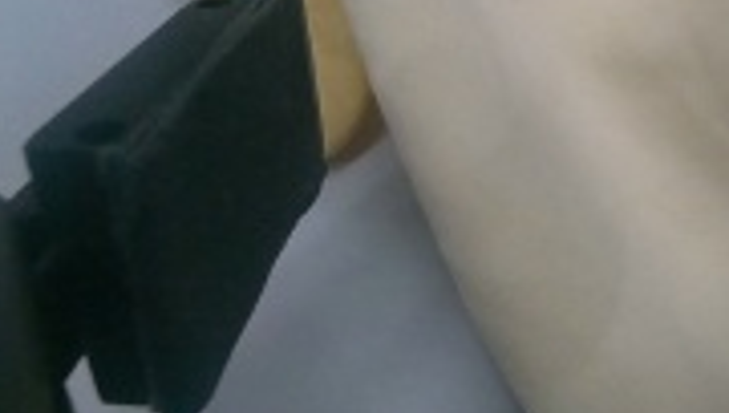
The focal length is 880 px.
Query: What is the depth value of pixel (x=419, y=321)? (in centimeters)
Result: 13.7 centimeters.
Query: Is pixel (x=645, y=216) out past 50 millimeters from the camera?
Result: Yep.
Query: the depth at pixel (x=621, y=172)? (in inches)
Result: 5.0 inches.
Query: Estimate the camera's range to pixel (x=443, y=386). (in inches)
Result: 5.3 inches.
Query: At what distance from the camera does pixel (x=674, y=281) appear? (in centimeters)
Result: 12.1 centimeters.
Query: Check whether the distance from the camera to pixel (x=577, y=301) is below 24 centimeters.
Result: Yep.
